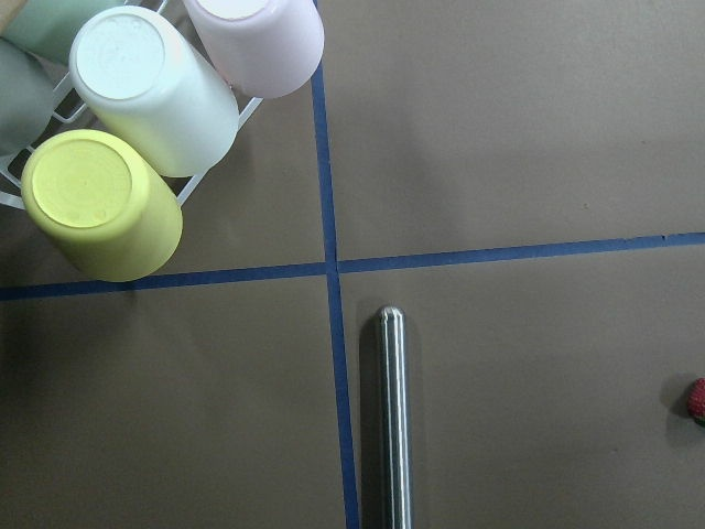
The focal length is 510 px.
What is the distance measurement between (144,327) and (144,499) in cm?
12.9

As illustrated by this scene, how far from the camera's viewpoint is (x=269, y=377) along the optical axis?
0.39 m

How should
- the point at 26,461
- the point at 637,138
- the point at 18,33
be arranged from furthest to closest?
the point at 637,138 > the point at 26,461 > the point at 18,33

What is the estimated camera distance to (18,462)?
0.38 metres

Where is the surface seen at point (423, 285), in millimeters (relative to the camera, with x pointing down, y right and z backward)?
(15, 55, -401)

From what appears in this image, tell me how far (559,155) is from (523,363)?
6.59 inches

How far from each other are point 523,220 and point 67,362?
370 mm

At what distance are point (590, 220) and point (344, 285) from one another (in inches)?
7.99

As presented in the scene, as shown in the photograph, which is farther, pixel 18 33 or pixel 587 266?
pixel 587 266

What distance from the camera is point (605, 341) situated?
0.40 metres

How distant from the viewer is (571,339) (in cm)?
40.0

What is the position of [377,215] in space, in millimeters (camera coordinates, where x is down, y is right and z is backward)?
(-41, 19, -405)

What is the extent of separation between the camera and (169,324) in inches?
15.53

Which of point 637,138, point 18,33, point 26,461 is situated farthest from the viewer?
point 637,138

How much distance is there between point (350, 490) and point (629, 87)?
39.0 centimetres

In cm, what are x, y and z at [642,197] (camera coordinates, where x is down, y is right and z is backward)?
(-5.6, 23.2, -41.0)

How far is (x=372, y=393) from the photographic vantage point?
0.39m

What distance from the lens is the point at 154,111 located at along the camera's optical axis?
25.5 cm

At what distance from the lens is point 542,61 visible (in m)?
0.42

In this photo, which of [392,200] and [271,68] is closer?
[271,68]

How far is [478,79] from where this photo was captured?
0.41 m

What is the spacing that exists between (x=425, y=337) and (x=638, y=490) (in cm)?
20.1
